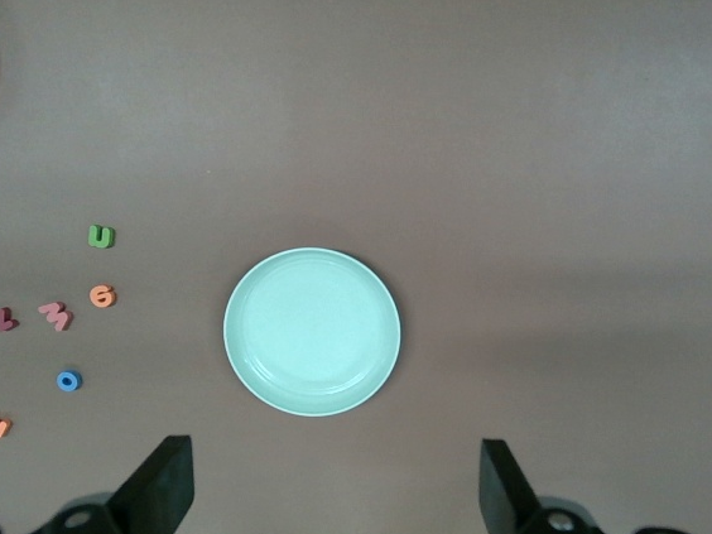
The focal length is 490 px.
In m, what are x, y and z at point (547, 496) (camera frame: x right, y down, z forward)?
(0.241, 0.289, 0.599)

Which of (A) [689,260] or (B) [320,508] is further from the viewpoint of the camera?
(B) [320,508]

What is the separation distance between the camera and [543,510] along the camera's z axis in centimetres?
10.7

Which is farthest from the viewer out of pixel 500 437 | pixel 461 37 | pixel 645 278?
pixel 500 437

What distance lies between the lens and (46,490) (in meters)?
0.64

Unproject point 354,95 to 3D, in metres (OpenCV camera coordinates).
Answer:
(-0.002, -0.183, 0.521)

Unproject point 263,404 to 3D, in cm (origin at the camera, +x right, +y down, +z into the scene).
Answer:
(-11.3, 16.8, 59.8)

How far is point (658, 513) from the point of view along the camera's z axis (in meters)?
0.59

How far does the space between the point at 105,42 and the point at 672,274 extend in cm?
67.2

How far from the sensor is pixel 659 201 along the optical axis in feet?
1.72

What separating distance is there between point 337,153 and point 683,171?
377mm

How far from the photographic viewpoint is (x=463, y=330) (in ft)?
1.85

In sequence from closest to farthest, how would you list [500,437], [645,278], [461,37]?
[461,37] → [645,278] → [500,437]

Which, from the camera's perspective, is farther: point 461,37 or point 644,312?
point 644,312

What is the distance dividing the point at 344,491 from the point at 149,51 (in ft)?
1.84

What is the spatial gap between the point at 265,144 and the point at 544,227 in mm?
321

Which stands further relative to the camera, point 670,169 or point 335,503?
point 335,503

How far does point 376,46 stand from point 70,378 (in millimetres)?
525

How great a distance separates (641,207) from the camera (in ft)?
1.73

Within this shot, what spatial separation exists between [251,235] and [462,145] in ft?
0.83

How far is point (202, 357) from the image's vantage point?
0.59 metres

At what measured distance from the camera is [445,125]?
1.711 ft

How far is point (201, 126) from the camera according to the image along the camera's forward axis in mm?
537
